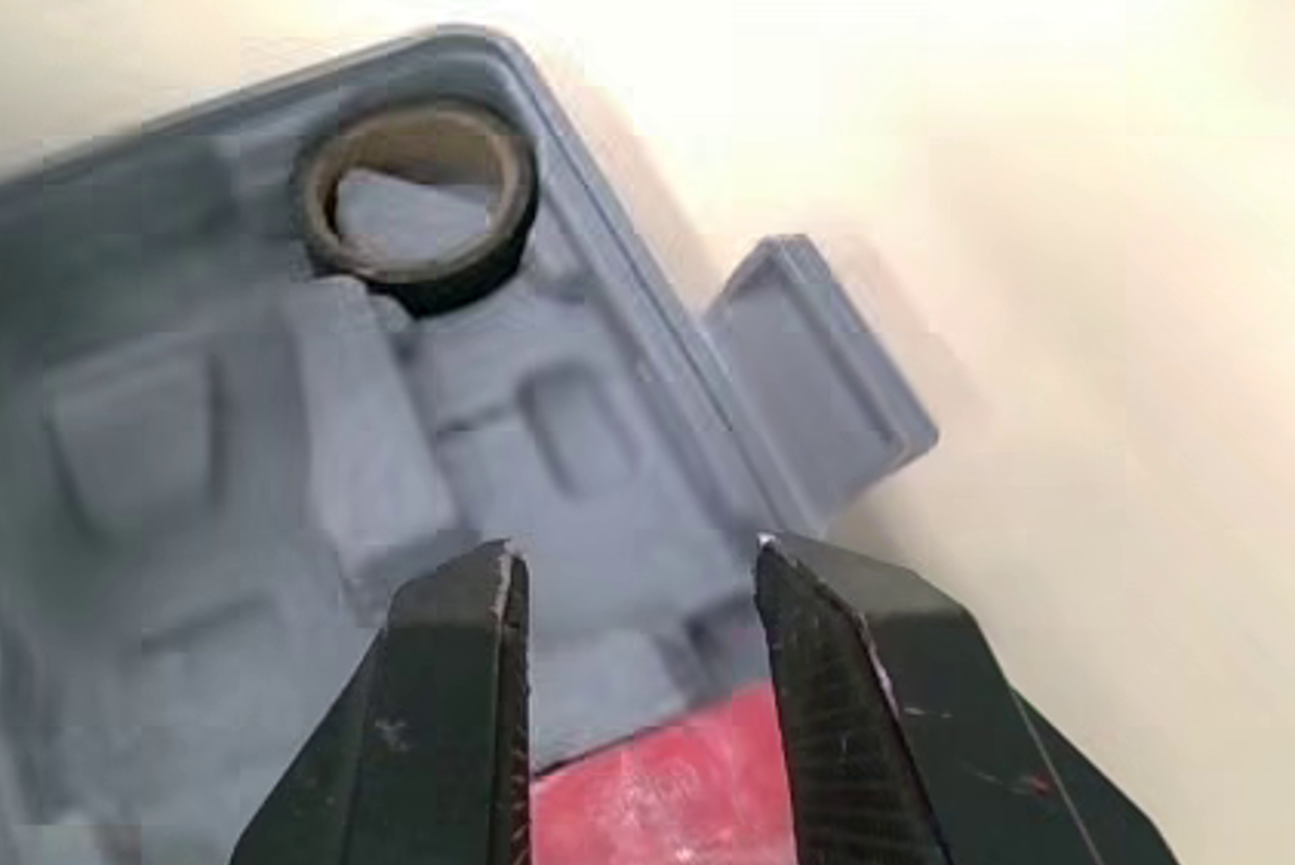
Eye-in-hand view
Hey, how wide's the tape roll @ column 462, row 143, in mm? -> 40
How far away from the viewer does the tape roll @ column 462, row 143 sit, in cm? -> 21.6
